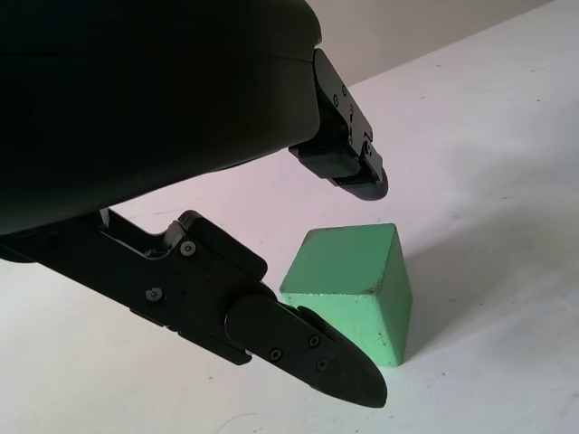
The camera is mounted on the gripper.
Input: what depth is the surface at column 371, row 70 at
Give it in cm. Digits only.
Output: 45.4
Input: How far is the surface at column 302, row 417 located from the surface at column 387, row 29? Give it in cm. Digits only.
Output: 42.9
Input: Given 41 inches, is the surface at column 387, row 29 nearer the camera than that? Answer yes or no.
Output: Yes.
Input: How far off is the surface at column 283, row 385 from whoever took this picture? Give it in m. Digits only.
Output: 0.175
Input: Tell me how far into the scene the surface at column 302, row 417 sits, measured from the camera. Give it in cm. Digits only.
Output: 16.0
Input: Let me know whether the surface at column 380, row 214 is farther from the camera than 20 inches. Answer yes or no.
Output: No.
